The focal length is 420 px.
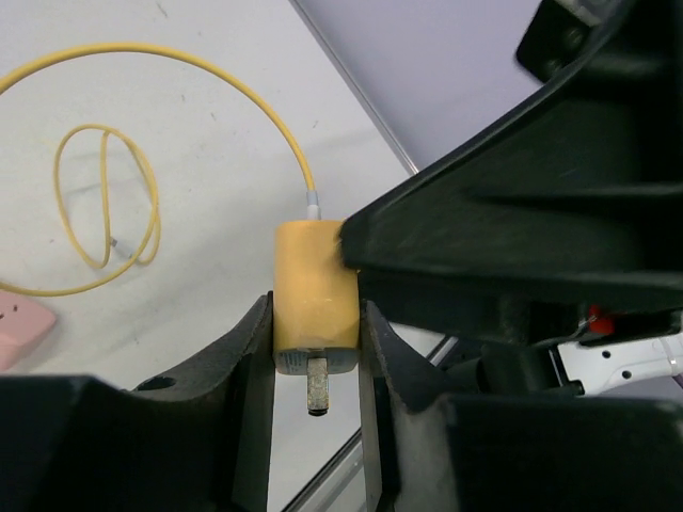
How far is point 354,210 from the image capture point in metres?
0.547

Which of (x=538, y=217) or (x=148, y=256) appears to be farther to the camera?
(x=148, y=256)

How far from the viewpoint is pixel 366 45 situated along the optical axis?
0.705m

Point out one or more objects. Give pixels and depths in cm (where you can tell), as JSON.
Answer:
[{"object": "thin yellow cable", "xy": [102, 203]}, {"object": "yellow plug", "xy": [314, 299], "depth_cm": 12.1}]

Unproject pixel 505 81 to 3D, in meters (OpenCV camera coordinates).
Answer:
(0.237, -0.254, 0.594)

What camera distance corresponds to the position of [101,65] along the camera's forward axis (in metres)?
0.422

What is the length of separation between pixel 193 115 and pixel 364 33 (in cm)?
38.2

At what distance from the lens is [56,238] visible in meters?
0.331

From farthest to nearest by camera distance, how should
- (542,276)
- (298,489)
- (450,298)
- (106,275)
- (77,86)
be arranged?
(77,86)
(106,275)
(450,298)
(542,276)
(298,489)

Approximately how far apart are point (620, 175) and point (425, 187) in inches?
1.93

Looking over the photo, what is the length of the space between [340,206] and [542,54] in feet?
1.175

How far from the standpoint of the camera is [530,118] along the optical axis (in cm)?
10.8

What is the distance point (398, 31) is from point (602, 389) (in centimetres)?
58.0

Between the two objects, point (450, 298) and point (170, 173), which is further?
point (170, 173)

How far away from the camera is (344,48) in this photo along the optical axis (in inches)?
28.85

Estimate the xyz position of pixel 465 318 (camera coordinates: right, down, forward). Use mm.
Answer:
(51, 24, 170)

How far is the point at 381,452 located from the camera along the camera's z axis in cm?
3.0

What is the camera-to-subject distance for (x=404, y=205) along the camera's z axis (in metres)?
0.105
